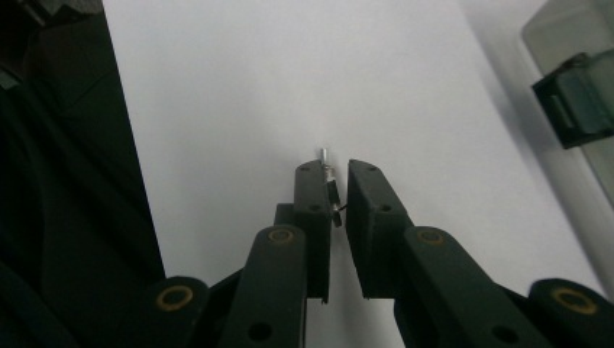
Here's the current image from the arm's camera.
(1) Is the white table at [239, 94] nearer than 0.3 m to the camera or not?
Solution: Yes.
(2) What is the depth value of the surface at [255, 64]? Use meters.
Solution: Approximately 0.134 m.
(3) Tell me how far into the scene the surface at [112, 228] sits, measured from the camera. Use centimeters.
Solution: Approximately 16.9 cm.
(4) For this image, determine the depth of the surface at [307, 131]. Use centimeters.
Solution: Approximately 12.8 cm.
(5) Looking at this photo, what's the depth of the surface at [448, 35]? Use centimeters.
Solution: Approximately 12.8 cm.
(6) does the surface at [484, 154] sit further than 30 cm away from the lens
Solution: No.
